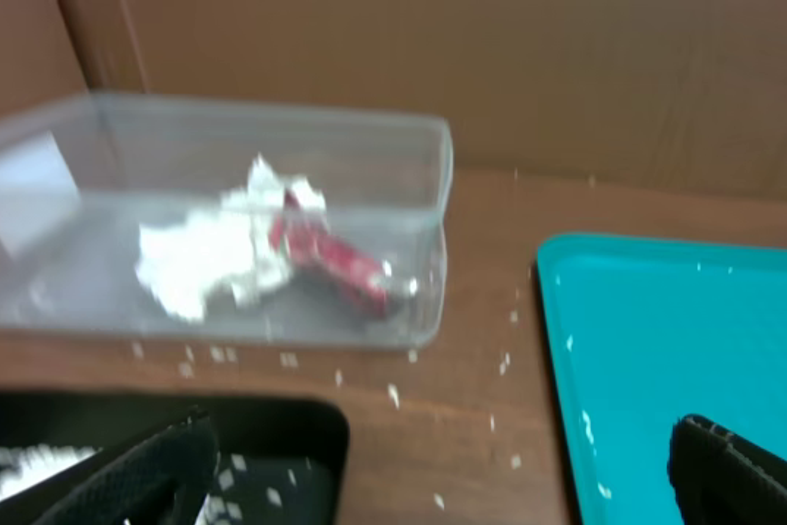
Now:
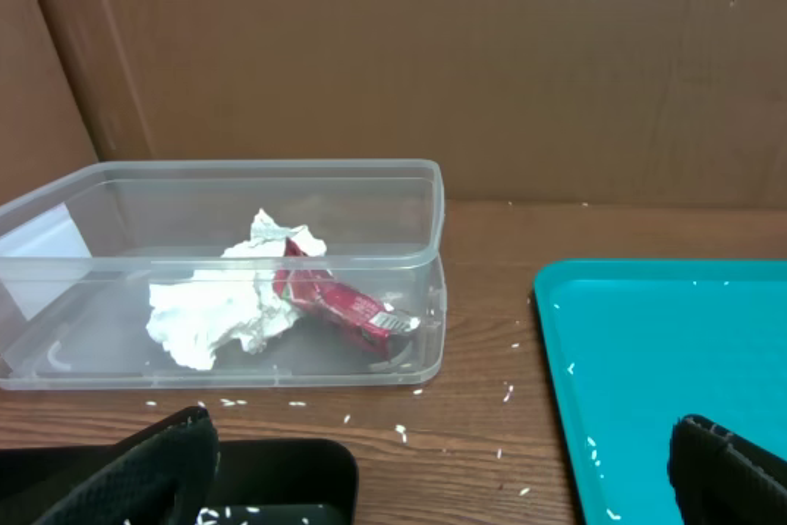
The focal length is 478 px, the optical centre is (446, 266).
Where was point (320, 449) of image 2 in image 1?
[311, 409]
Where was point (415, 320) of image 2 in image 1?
[414, 284]
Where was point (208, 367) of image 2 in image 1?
[199, 318]
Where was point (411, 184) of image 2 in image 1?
[417, 143]
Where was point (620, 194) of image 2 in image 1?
[629, 171]
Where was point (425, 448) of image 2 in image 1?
[418, 414]
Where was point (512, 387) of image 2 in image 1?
[508, 359]
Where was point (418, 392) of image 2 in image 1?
[413, 357]
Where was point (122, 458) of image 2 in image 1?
on the gripper
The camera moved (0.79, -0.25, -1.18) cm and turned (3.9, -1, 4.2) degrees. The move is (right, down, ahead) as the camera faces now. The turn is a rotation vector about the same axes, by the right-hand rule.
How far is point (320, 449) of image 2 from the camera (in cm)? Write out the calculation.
Same point in image 1: (311, 409)
Lens distortion: small
Without the rotation = (311, 409) rotated by (-3.9, 1, -4.2) degrees = (329, 454)
Shift in x = 329 - 320 = 9 px, too small to triangulate
Depth: about 24.1 cm
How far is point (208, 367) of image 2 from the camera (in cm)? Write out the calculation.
Same point in image 1: (199, 318)
Lens distortion: small
Without the rotation = (199, 318) rotated by (-3.9, 1, -4.2) degrees = (212, 368)
Shift in x = 212 - 208 = 4 px, too small to triangulate
Depth: about 33.1 cm
